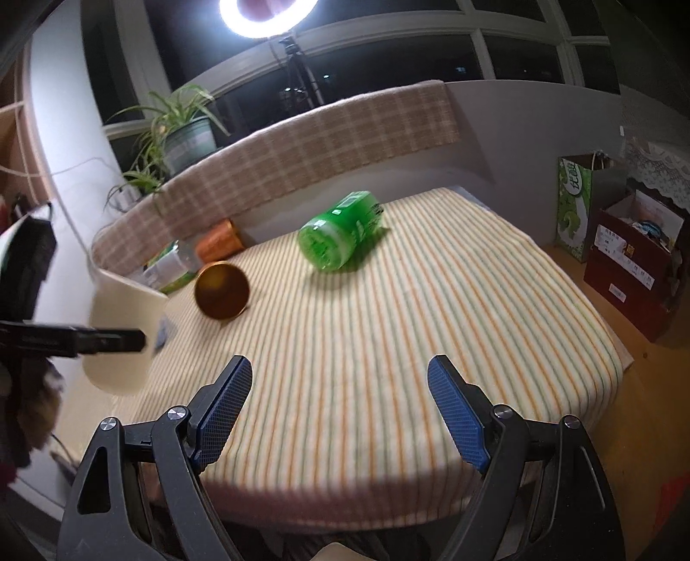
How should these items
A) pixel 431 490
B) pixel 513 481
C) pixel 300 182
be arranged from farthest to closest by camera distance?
1. pixel 300 182
2. pixel 431 490
3. pixel 513 481

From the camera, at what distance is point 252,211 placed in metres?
0.47

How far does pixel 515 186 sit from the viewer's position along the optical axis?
0.47 m

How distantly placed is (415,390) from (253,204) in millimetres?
433

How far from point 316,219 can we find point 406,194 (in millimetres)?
256

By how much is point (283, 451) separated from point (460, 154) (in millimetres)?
536

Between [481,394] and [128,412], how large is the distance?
36.4cm

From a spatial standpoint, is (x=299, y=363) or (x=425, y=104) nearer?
(x=299, y=363)

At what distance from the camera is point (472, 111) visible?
0.38 m

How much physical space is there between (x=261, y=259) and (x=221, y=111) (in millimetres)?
1017

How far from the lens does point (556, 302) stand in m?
0.17

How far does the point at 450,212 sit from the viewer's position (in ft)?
1.12

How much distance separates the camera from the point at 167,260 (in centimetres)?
41.7

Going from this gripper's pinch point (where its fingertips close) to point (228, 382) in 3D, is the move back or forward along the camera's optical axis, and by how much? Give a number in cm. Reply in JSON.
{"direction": "back", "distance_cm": 3.8}

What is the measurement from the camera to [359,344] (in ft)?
0.72

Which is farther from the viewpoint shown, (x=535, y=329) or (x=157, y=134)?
(x=157, y=134)

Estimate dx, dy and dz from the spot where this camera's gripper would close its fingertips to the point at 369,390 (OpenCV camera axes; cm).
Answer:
(2.0, 3.8, 5.1)

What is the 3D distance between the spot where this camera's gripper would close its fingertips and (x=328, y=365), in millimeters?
86

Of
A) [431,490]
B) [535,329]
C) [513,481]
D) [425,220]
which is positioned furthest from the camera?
[425,220]

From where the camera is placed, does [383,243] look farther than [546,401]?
Yes

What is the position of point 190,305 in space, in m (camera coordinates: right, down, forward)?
(-0.240, 0.030, 0.379)

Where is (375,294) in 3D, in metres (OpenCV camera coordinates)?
(0.035, 0.007, 0.262)

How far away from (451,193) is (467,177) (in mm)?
122

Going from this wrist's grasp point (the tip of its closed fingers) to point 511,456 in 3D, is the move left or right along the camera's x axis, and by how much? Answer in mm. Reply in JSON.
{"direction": "right", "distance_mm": 45}

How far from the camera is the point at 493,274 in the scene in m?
0.23

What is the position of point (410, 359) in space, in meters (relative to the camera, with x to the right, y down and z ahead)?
(0.052, 0.054, 0.189)

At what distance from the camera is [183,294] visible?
42.2cm
